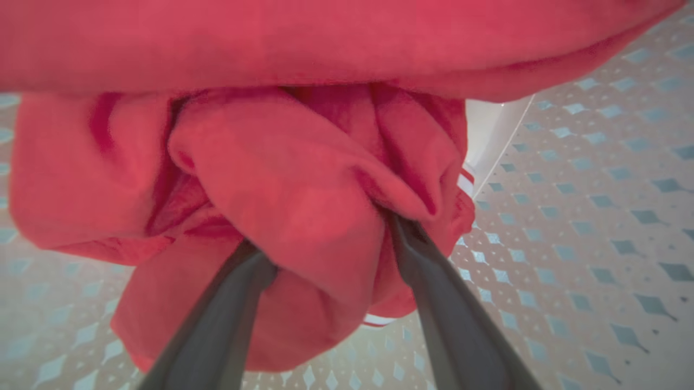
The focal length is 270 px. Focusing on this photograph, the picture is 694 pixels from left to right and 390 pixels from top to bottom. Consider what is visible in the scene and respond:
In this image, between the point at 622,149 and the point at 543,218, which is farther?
the point at 543,218

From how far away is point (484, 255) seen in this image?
0.14 metres

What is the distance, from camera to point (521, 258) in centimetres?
12.3

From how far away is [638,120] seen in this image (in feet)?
0.31

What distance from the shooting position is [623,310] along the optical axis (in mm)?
83

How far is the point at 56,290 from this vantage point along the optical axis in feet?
0.33

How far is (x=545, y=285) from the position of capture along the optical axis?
0.359 feet

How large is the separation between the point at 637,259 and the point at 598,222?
18 mm

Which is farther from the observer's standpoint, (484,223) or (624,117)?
(484,223)

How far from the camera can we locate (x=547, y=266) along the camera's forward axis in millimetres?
111

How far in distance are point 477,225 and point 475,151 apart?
4.4 centimetres

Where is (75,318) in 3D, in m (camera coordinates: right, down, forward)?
(-0.109, 0.053, 0.099)

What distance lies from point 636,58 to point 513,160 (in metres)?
0.06

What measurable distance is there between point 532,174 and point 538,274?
0.05 metres

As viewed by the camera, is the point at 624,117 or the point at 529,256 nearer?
the point at 624,117

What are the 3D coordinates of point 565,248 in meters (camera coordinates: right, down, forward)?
(0.090, 0.026, 0.107)

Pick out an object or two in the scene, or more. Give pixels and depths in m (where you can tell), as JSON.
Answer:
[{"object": "perforated basket floor", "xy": [596, 217], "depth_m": 0.099}, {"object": "clothing", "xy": [292, 189]}]

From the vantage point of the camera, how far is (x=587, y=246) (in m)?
0.10
